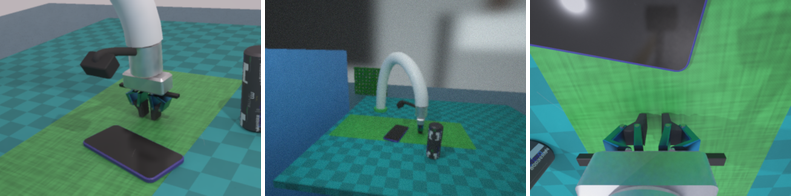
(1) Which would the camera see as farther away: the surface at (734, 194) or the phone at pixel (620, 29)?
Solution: The surface at (734, 194) is the farther one.
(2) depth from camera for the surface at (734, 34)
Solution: The camera is 11.1 cm from the surface at (734, 34).
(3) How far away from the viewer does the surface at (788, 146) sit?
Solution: About 18.1 cm from the camera.
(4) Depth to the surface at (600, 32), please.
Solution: Roughly 10.3 cm from the viewpoint.
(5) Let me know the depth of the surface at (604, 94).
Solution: That's 14.1 cm.
